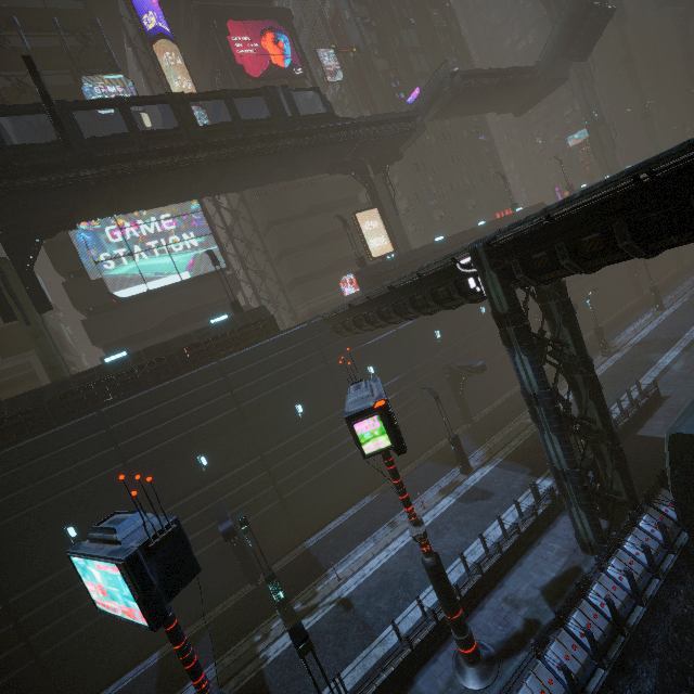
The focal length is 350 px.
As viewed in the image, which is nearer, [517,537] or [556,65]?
[517,537]

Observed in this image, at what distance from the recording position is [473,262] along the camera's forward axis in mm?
11945

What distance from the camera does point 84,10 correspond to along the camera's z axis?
28.4 meters

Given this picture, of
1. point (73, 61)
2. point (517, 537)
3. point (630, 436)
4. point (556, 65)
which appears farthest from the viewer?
point (556, 65)

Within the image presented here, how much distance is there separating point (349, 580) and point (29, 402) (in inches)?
678

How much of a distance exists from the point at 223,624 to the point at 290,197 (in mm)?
32801

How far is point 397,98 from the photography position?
3947cm

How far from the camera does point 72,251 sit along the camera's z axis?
84.6 ft

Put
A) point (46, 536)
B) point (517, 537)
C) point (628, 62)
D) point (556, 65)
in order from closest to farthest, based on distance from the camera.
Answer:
point (517, 537) < point (46, 536) < point (556, 65) < point (628, 62)

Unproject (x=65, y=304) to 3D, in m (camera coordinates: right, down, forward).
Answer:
(-50.91, -7.75, 62.78)

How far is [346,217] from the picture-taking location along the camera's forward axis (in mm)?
36500

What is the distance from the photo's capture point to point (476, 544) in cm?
1534

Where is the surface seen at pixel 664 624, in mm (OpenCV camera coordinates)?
(9426, 8234, 10312)

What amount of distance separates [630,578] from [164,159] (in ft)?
90.6

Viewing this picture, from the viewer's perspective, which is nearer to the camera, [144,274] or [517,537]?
[517,537]

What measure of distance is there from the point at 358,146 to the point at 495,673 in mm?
30960

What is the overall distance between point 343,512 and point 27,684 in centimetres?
1579

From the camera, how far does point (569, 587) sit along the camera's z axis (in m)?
12.0

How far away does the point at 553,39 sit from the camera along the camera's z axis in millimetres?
34812

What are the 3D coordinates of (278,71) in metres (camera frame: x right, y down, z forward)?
(-6.49, -26.00, 32.69)

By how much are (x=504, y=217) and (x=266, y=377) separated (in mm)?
27113

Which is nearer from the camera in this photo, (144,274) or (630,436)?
(630,436)

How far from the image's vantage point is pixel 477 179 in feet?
152
